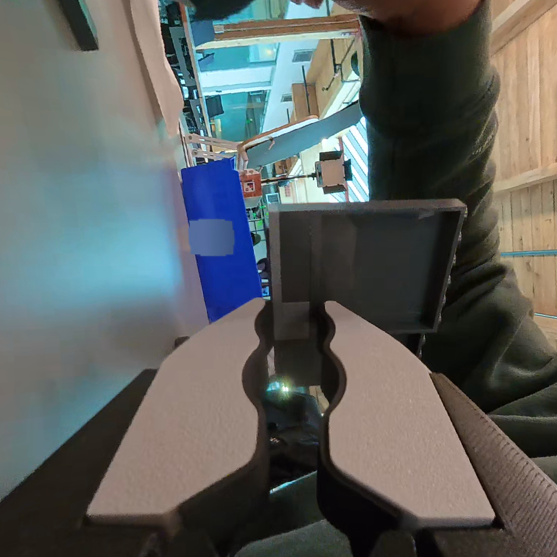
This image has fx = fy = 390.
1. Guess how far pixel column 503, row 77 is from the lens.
~373.3 cm
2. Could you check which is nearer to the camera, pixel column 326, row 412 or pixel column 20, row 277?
pixel column 326, row 412
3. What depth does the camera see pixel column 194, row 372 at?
~9.1 cm
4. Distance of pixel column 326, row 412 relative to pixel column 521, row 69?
~437.0 cm
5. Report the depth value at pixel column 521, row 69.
~350.3 cm
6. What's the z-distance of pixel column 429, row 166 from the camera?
~25.7 cm
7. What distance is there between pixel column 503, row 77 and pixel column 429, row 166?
~433.4 cm
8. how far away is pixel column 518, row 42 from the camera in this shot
~352.0 cm
